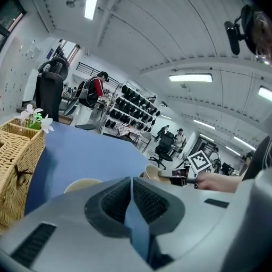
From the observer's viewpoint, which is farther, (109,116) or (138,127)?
(138,127)

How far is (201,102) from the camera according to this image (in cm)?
259.6

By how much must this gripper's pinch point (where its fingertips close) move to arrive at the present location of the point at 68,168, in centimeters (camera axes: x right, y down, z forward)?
(-21.8, 5.3, 9.0)

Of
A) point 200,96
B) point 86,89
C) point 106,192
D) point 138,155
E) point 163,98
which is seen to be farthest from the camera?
point 163,98

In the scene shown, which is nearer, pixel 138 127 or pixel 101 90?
pixel 101 90

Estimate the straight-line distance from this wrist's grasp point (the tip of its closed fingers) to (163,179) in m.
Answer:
0.242

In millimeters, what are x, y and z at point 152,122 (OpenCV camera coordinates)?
(757, -611, 3557)

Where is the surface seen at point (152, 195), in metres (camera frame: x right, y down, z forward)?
(0.018, 0.060, 0.070)

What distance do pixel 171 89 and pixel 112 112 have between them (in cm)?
276.2

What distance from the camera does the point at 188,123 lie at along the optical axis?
482.3cm

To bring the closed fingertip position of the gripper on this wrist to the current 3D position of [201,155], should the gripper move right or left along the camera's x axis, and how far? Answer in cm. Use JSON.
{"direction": "right", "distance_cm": 24.0}

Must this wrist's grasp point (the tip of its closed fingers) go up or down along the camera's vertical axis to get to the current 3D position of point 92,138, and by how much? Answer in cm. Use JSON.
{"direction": "up", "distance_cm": 3.6}

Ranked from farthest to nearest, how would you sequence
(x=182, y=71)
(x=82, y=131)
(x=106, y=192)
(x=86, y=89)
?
1. (x=182, y=71)
2. (x=86, y=89)
3. (x=82, y=131)
4. (x=106, y=192)

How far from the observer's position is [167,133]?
2688mm

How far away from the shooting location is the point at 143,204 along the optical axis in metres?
0.075

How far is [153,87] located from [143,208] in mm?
4183

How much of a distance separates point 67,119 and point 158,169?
2948 mm

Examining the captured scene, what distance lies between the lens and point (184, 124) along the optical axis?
192.72 inches

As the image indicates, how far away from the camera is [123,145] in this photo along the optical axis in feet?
2.098

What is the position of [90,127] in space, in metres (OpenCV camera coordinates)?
(-0.452, -0.084, 0.723)

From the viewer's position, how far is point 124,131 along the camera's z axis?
2.084 m

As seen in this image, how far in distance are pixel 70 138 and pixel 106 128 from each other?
7.836ft

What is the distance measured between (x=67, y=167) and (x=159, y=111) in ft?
11.858

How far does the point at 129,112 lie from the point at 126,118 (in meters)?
0.260

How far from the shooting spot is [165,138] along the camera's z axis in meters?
2.621

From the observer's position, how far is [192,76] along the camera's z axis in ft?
4.577

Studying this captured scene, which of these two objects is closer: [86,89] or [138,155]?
[138,155]
